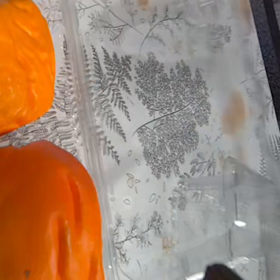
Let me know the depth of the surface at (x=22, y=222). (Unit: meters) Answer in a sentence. The surface at (x=22, y=222) appears at a camera distance of 0.136 meters.
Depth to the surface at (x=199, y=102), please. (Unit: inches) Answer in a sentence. From the viewpoint of this photo, the surface at (x=199, y=102) is 17.1 inches away.
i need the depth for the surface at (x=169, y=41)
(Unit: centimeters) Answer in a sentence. In camera coordinates, the surface at (x=169, y=41) has a depth of 39.4 centimeters.
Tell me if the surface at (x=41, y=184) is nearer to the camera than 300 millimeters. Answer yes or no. yes
